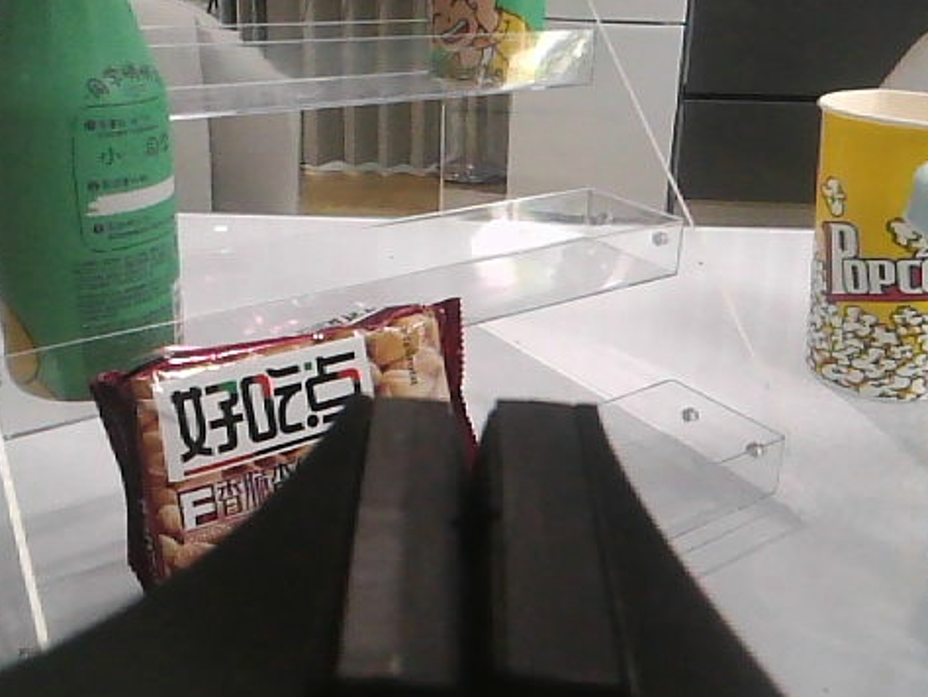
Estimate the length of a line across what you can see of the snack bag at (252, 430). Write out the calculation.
Actual span: about 13.6 cm
Edges: (123, 481), (461, 350)
Span in pixels = sqrt((461 - 123)^2 + (481 - 350)^2) = 362 px
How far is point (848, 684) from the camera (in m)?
0.368
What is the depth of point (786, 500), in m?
0.489
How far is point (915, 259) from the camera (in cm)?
55.5
